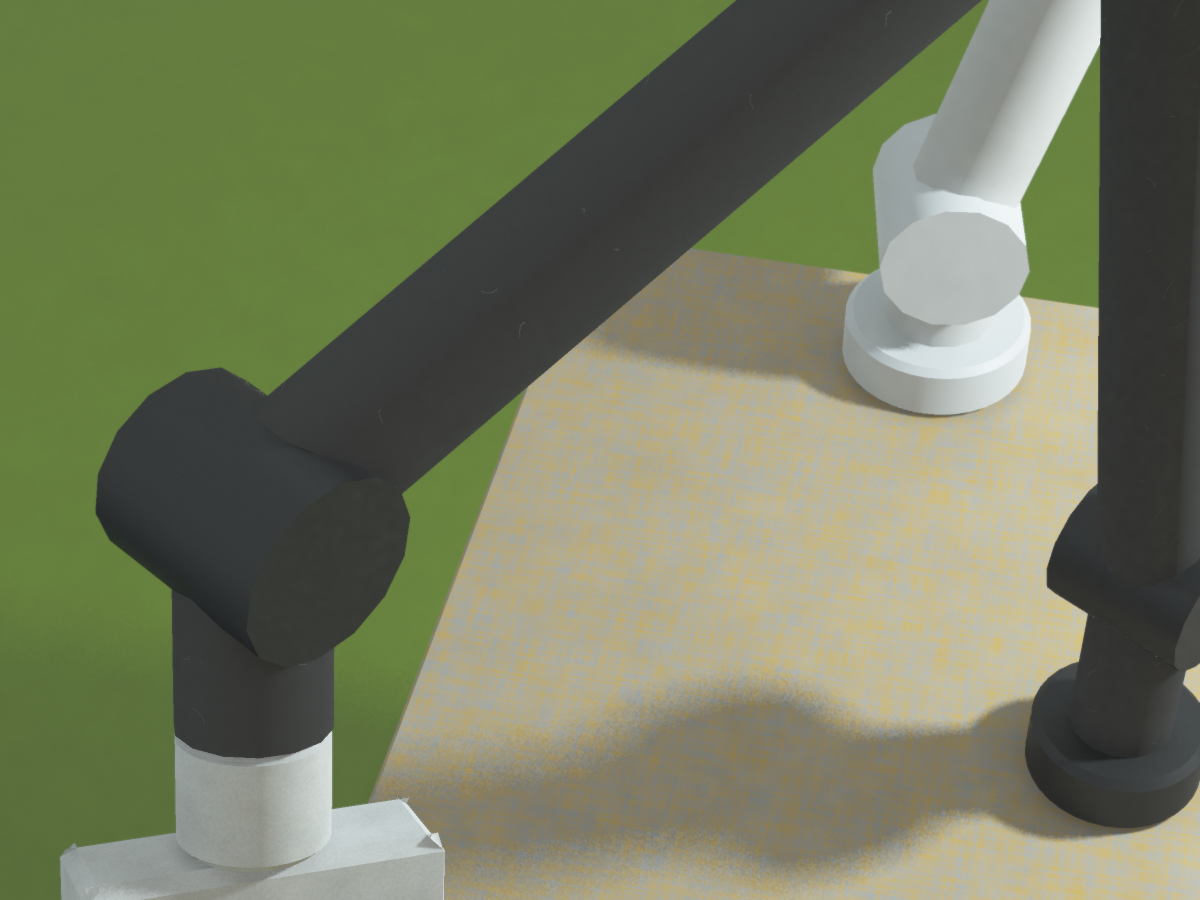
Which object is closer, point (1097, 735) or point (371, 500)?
point (371, 500)

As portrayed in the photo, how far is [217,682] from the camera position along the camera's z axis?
2.596 ft

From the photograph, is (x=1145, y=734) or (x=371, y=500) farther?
(x=1145, y=734)

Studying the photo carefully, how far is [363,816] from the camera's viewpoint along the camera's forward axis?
2.799 feet

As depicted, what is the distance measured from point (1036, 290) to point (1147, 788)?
1.457 meters

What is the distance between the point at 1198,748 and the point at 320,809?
57.4 cm

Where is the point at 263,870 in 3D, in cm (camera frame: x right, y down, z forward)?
(-10.5, 13.1, 81.3)

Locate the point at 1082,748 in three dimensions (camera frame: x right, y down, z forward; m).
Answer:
(0.232, 0.143, 1.251)

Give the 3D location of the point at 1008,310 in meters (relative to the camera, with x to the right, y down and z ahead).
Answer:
(0.233, -0.080, 1.486)

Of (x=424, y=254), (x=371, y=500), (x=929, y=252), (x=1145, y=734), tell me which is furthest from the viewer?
(x=424, y=254)

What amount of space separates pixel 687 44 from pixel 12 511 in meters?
1.721

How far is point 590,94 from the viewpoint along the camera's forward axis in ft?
9.484

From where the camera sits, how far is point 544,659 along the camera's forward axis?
4.396 ft

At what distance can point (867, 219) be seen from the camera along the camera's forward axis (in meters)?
2.730

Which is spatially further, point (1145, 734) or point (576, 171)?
point (1145, 734)

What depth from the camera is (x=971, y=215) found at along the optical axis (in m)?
1.381

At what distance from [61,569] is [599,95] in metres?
0.875

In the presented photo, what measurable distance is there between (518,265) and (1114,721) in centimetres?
55.4

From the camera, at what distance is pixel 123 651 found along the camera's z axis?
2.291 meters

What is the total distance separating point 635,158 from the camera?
0.786 metres

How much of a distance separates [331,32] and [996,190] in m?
1.708

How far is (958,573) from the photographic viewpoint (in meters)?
1.384

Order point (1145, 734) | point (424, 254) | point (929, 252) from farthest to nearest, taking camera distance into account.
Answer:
point (424, 254)
point (929, 252)
point (1145, 734)
